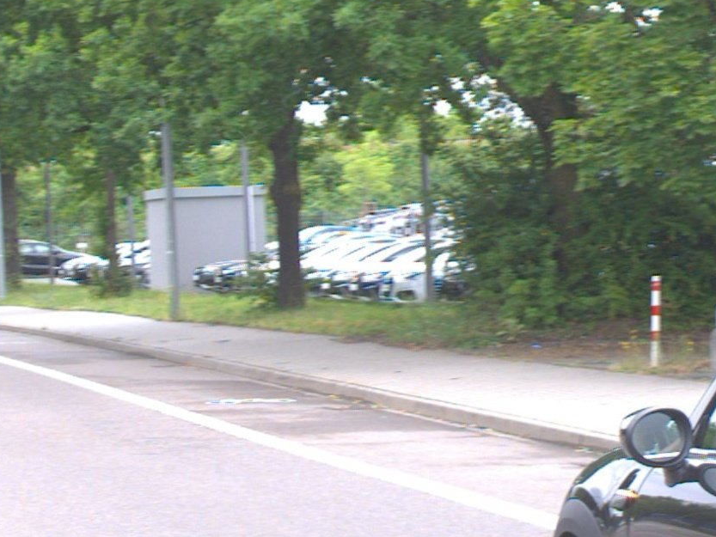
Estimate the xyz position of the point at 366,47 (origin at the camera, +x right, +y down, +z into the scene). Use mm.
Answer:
(118, -2913, 39146)

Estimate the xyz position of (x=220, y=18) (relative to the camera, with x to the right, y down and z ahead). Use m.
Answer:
(-1.85, -3.33, 39.52)

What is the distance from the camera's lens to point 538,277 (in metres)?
37.0

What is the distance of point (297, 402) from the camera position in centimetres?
3010

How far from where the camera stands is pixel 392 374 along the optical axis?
32472 mm

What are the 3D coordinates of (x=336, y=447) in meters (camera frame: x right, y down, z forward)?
(-0.17, 1.43, 23.68)

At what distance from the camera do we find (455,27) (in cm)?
3345

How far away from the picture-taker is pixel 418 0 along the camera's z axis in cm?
3585

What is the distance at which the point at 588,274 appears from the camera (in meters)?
37.8

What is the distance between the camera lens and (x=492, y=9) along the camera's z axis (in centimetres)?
3386

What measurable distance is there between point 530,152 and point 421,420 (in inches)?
434

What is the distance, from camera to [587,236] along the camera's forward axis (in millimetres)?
37840

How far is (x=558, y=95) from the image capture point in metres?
32.6
